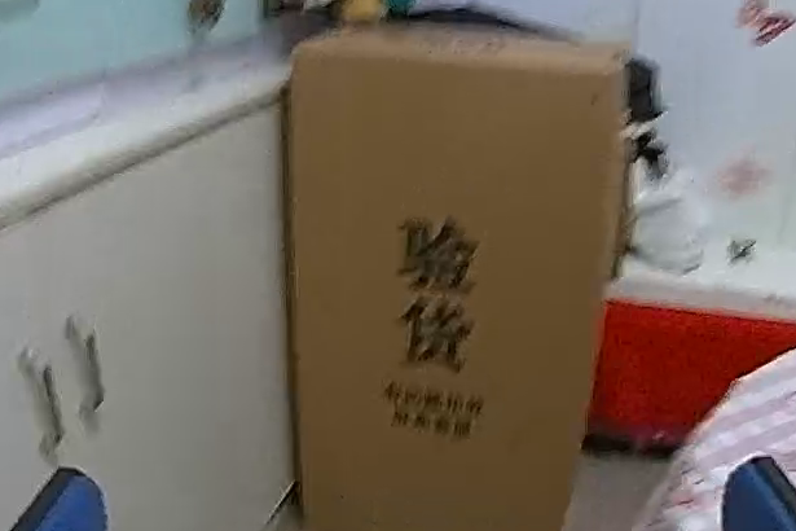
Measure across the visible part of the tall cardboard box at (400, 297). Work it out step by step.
Actual span: about 45.4 cm
Edge pixels: (287, 292), (603, 306)
Apparent span = sqrt((603 - 287)^2 + (306 - 292)^2) = 316 px
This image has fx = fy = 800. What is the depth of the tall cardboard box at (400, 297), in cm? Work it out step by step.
Distance from the camera = focal length * actual span / apparent span = 800 * 45.4 / 316 = 114.9 cm
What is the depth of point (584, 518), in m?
1.382
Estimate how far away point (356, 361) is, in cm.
117.6
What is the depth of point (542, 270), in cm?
105.2
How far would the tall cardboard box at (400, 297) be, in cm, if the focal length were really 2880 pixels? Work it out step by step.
Distance from the camera = focal length * actual span / apparent span = 2880 * 45.4 / 316 = 413.8 cm
